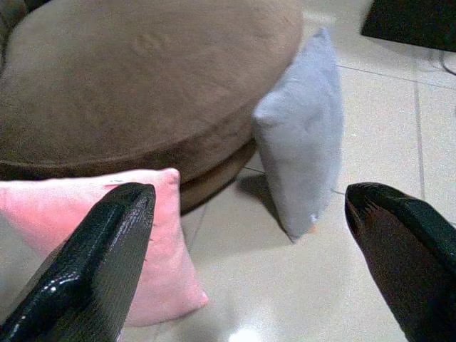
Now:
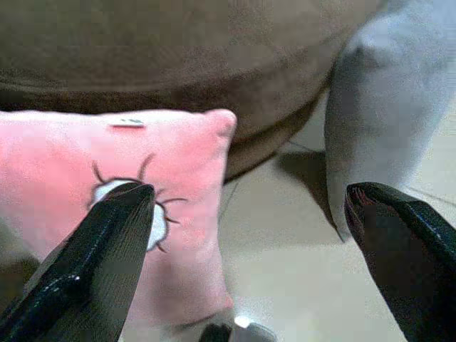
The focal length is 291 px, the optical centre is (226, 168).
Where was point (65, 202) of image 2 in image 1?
hidden
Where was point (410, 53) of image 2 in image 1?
[288, 116]
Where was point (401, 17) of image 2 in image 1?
[281, 94]
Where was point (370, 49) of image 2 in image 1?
[261, 118]
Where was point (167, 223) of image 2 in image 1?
hidden
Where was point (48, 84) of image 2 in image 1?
[61, 161]
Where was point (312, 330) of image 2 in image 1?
[271, 313]
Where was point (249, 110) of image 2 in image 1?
[198, 157]
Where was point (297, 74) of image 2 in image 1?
[226, 131]
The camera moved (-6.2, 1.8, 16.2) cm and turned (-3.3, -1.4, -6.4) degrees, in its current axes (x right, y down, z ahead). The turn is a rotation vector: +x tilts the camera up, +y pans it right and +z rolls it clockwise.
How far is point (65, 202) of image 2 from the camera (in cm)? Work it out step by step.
Same point in image 1: hidden, so can't triangulate
Depth by eye ≈ 25.9 cm
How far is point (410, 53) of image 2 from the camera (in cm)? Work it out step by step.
Same point in image 1: (288, 116)
Lens distortion: small
With the camera's turn undone = (288, 116) rotated by (3.3, 1.4, 6.4) degrees = (303, 106)
Disparity in x = 303 − 410 = -107 px
Pixels from centre = 303 − 226 = 77 px
Depth = (focal length × move right − pixels from centre × move ahead) ÷ disparity = (291 × (-6.2) − 77 × 16.2) ÷ (-107) = (-1804.2 − 1247.4) ÷ (-107) = -3051.6 ÷ (-107) = 28.5 cm
